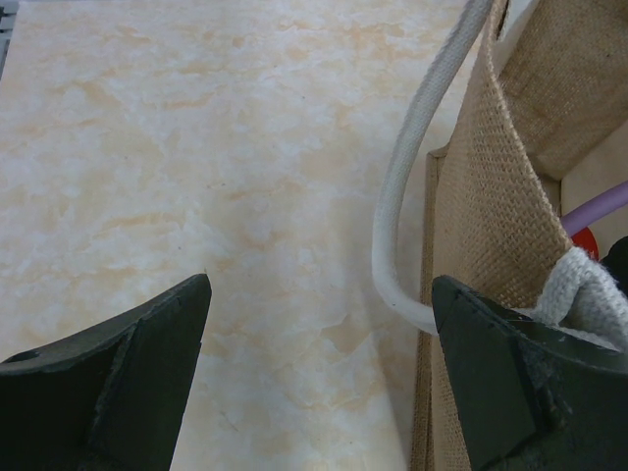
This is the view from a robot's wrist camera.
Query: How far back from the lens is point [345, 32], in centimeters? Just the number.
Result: 48.9
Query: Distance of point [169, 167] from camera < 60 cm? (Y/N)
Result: Y
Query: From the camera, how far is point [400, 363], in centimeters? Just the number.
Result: 31.9
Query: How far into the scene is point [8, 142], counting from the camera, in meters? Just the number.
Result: 0.382
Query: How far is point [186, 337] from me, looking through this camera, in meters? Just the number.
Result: 0.124
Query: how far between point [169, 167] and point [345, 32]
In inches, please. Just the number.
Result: 11.3
